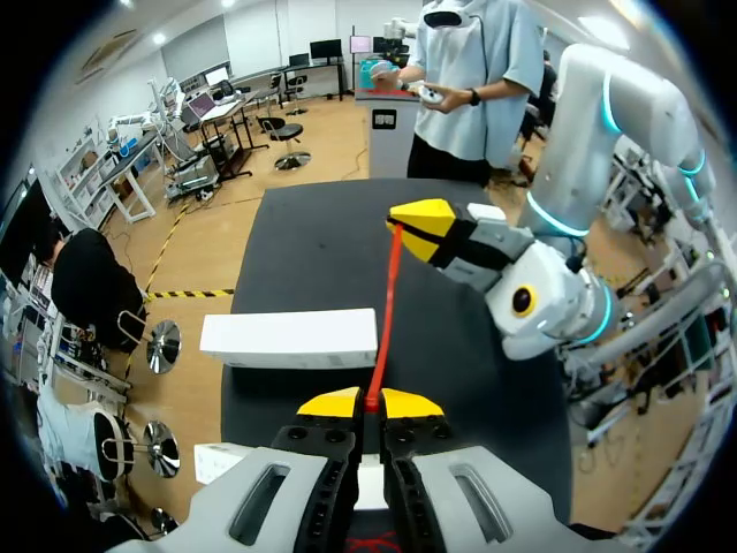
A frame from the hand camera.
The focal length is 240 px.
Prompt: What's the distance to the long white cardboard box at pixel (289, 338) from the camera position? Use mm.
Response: 319 mm from the camera.

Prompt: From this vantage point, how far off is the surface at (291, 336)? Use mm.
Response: Its depth is about 320 mm.

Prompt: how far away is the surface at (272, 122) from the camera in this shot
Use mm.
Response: Its depth is about 1548 mm.

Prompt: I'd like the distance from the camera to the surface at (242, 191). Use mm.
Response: I'd say 1913 mm.

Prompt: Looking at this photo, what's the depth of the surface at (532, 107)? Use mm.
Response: The surface at (532, 107) sits about 1686 mm away.

